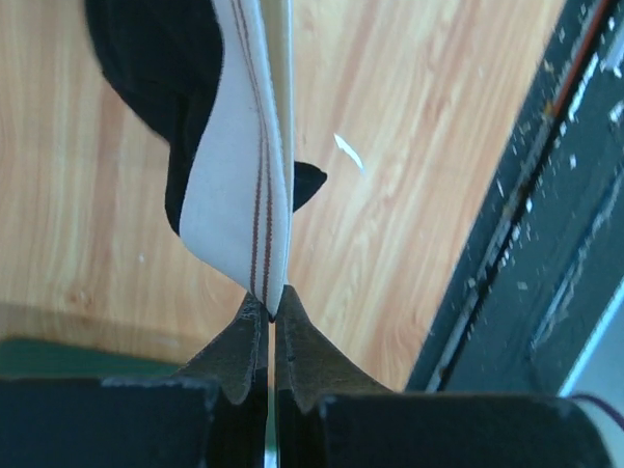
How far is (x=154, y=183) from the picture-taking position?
288mm

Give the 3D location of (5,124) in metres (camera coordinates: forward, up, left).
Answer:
(0.255, 0.066, 0.184)

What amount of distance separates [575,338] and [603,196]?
133 mm

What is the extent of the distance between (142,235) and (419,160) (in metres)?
0.200

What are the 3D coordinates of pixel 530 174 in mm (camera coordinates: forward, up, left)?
(352, 45, -164)

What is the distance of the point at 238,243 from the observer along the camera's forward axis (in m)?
0.118

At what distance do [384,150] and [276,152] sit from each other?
0.223 metres

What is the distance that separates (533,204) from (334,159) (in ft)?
0.540

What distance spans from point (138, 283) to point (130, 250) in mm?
27

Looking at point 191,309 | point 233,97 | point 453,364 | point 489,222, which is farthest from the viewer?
point 453,364

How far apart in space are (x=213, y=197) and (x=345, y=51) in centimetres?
20.2

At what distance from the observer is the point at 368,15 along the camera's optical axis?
27.8cm

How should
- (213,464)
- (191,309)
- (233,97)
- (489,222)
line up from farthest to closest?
(489,222) → (191,309) → (233,97) → (213,464)

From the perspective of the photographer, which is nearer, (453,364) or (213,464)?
(213,464)

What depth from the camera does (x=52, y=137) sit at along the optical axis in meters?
0.264

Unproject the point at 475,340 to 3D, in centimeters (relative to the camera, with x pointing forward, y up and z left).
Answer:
(39.9, -9.3, -14.0)

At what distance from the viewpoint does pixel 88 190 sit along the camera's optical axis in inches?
11.06

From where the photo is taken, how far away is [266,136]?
0.335 feet

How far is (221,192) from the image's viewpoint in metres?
0.115

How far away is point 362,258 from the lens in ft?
1.128

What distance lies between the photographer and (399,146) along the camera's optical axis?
0.316m

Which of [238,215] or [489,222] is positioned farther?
[489,222]

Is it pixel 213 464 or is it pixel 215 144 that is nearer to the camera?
pixel 213 464
